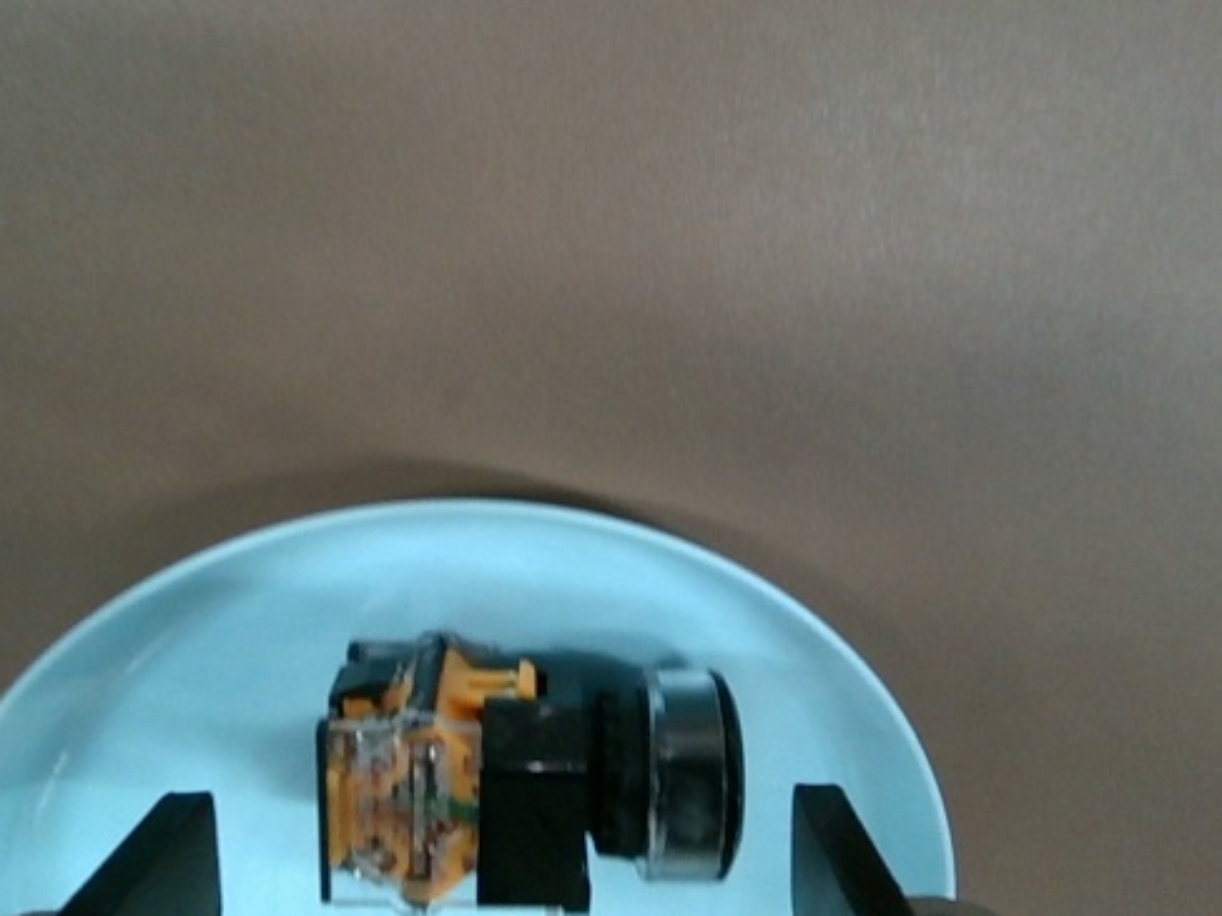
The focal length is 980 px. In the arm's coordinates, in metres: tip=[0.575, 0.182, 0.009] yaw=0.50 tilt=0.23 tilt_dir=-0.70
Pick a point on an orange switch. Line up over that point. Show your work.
Orange switch: pixel (518, 791)
Spot straight below the gripper: (511, 807)
Offset right in the image: about 0.002 m
Offset up in the image: about 0.012 m
Image right, in the arm's axes = (cos(yaw), sin(yaw)) = (cos(0.50), sin(0.50)) = (0.878, 0.479)
Image up, in the arm's axes = (-sin(yaw), cos(yaw)) = (-0.479, 0.878)
Move = offset right * image right + offset up * image up = 0.002 * (0.878, 0.479) + 0.012 * (-0.479, 0.878) = (-0.004, 0.011) m
Target = tip + move = (0.575, 0.182) + (-0.004, 0.011) = (0.571, 0.193) m
Distance to move = sqrt((-0.004)^2 + 0.011^2) = 0.012 m
Already lined up (within 0.02 m)? 0.012 < 0.02, so yes
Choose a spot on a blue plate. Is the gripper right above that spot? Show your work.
Blue plate: pixel (141, 706)
Spot straight below the gripper: (511, 807)
Offset right in the image: about -0.064 m
Offset up in the image: about 0.014 m
Image right, in the arm's axes = (cos(yaw), sin(yaw)) = (cos(0.50), sin(0.50)) = (0.878, 0.479)
Image up, in the arm's axes = (-sin(yaw), cos(yaw)) = (-0.479, 0.878)
Move = offset right * image right + offset up * image up = -0.064 * (0.878, 0.479) + 0.014 * (-0.479, 0.878) = (-0.063, -0.018) m
Target = tip + move = (0.575, 0.182) + (-0.063, -0.018) = (0.512, 0.164) m
Distance to move = sqrt((-0.063)^2 + (-0.018)^2) = 0.066 m
Lined up (within 0.02 m)? 0.066 >= 0.02, so no
